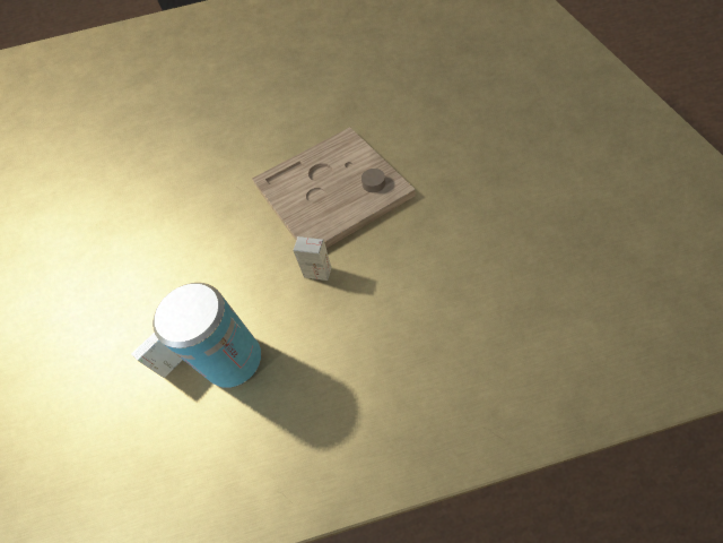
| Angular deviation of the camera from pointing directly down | 33° |
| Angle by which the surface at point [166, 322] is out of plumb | 90° |
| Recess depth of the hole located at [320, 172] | 0.6 cm |
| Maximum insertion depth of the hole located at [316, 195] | 0.3 cm |
